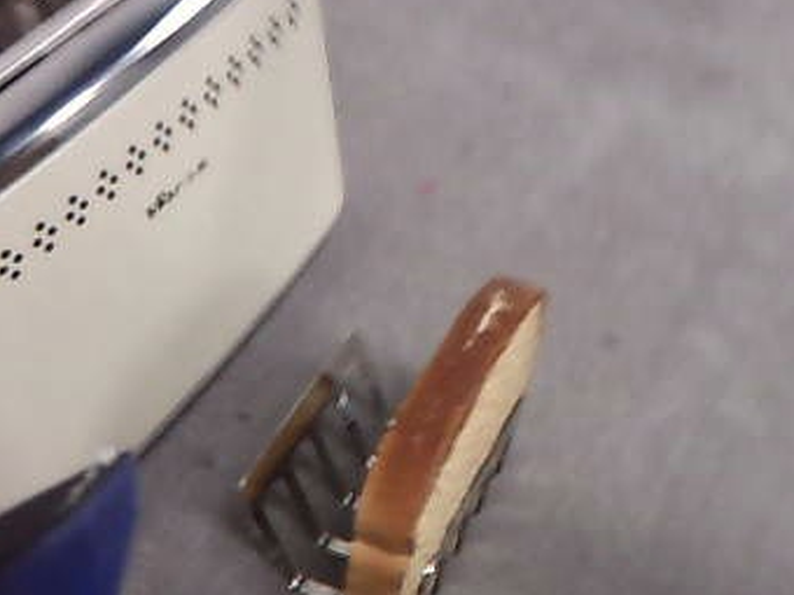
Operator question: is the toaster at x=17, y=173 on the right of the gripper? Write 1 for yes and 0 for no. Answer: 0
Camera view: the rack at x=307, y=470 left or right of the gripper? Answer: left
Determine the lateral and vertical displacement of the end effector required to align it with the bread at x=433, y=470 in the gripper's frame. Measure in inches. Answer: 0.7 to the left, 2.8 down
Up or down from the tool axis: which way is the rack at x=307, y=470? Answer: down
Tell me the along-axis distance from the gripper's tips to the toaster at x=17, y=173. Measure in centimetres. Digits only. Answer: 18.6
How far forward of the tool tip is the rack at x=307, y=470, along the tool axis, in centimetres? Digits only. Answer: 26.8
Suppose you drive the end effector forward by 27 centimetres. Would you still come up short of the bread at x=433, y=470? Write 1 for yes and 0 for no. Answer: 0
